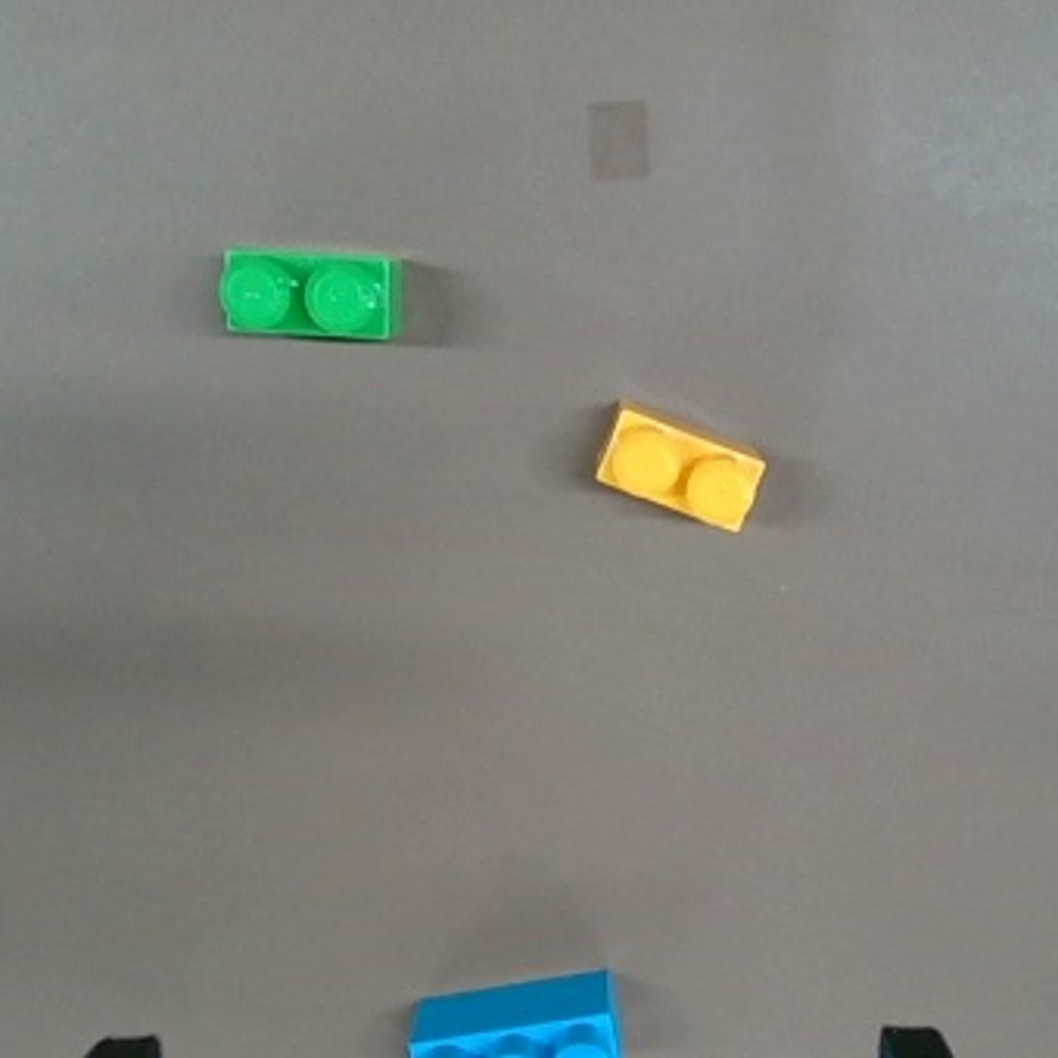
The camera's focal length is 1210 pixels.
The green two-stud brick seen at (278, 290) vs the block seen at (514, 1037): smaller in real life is the green two-stud brick.
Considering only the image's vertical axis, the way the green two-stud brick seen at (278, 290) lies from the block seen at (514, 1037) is up.
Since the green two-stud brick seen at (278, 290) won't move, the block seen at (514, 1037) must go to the left in the image to meet it.
